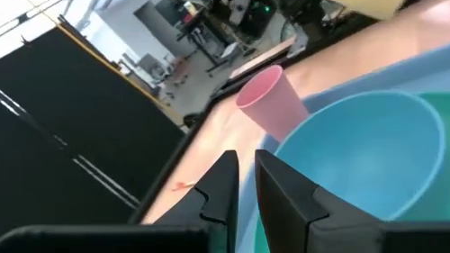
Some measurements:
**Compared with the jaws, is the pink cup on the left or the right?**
right

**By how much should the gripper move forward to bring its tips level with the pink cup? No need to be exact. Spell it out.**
two hundred sixty-eight millimetres

